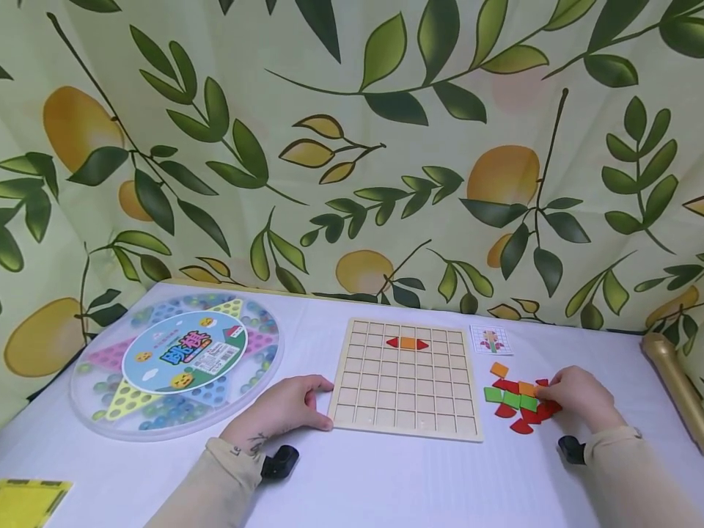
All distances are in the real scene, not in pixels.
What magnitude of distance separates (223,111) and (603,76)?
1.584 feet

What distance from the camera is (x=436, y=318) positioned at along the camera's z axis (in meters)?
0.657

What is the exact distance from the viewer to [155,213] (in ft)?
2.092

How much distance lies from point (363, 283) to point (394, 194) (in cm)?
21.8

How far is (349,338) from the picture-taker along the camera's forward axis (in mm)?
611

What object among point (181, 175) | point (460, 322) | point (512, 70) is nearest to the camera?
point (512, 70)

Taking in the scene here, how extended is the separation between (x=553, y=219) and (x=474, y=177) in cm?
15.7

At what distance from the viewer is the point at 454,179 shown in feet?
1.624

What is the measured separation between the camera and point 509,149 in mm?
441

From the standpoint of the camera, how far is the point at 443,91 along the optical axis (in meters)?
0.414

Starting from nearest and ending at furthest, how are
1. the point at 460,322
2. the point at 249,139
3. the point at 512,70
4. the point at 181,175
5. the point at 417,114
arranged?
the point at 512,70 → the point at 417,114 → the point at 249,139 → the point at 181,175 → the point at 460,322

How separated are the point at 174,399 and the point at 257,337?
0.471 feet

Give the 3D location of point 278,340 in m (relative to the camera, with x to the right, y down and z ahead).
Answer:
(-0.121, 0.143, 0.593)

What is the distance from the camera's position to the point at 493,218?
506 millimetres

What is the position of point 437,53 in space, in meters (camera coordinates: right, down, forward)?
(0.099, -0.273, 0.387)

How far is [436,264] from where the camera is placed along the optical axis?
603 millimetres

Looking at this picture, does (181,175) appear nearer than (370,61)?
No

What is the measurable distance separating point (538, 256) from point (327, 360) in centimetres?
41.2

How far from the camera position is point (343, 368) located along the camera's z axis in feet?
1.826

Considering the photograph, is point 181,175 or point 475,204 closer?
point 475,204

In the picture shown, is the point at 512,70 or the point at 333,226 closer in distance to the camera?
the point at 512,70

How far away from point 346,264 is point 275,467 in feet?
1.189

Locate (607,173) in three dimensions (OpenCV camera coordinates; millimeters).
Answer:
(367, -145, 446)
